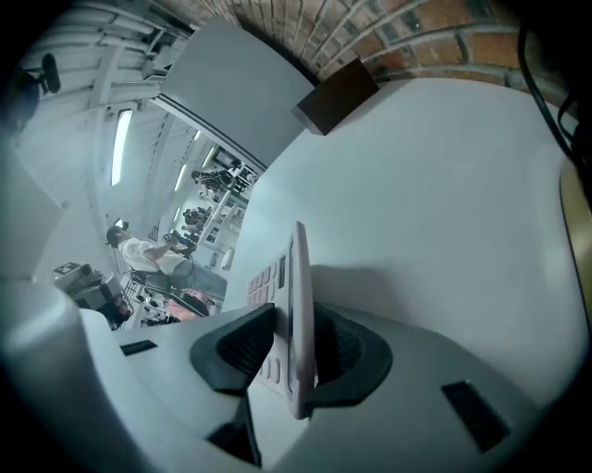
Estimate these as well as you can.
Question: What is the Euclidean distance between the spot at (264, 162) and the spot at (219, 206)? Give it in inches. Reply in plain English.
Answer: As the crow flies, the spot at (264, 162) to the spot at (219, 206) is 49.2 in.

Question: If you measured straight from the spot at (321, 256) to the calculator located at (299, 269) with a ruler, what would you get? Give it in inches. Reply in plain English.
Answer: A straight line from the spot at (321, 256) to the calculator located at (299, 269) would be 2.1 in long.

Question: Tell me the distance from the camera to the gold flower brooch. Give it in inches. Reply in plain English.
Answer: No gold flower brooch in view, so I can't say.

